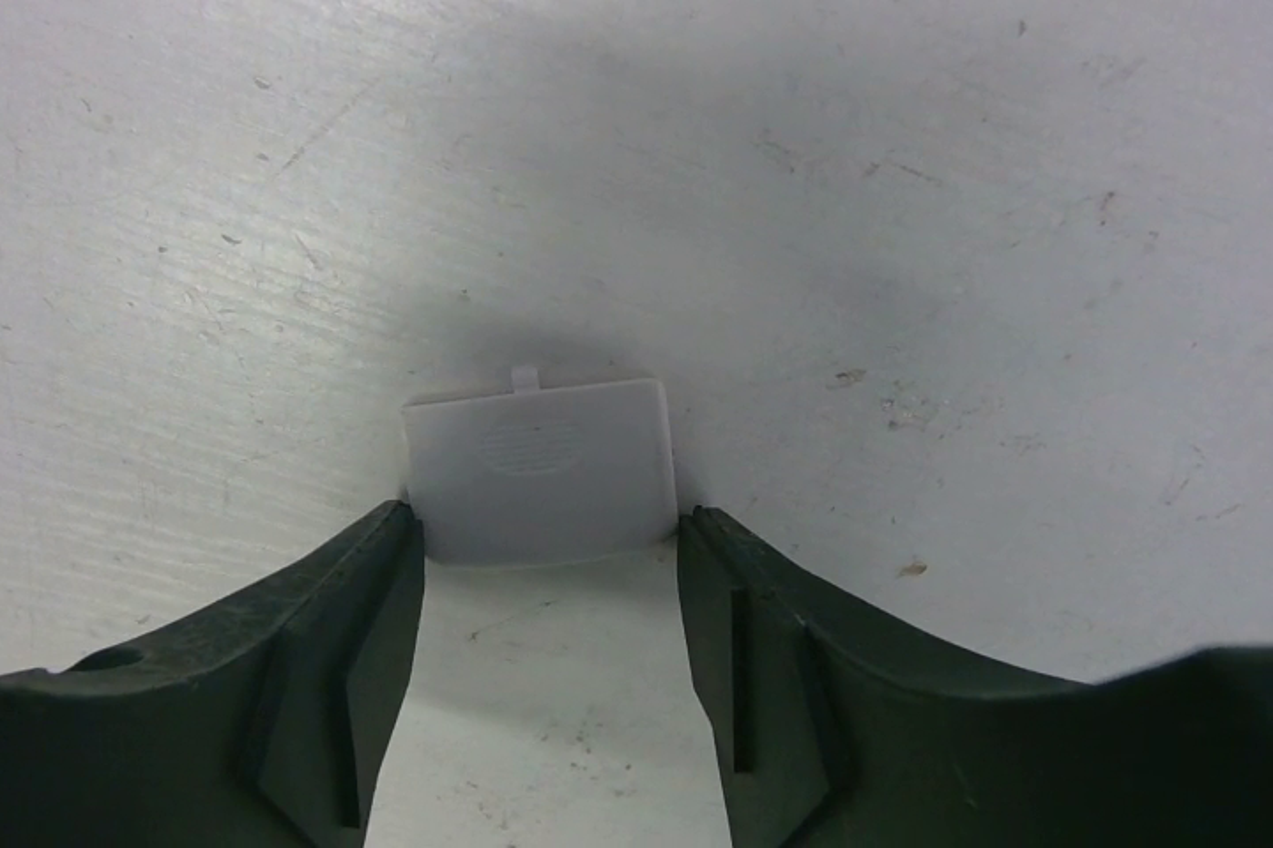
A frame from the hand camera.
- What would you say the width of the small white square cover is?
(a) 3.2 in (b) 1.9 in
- (b)
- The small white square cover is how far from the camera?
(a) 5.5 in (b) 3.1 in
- (a)
